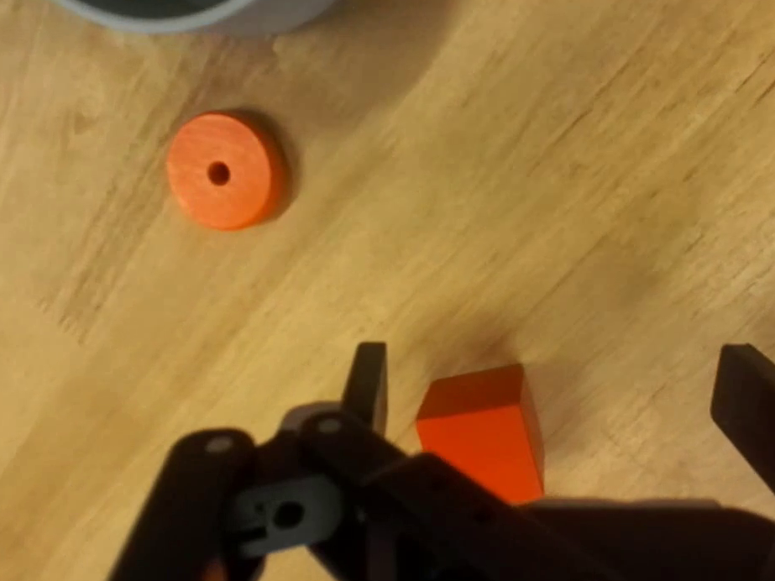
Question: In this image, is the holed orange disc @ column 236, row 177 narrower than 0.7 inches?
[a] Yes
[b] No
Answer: b

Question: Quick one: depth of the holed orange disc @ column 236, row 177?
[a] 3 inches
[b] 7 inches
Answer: b

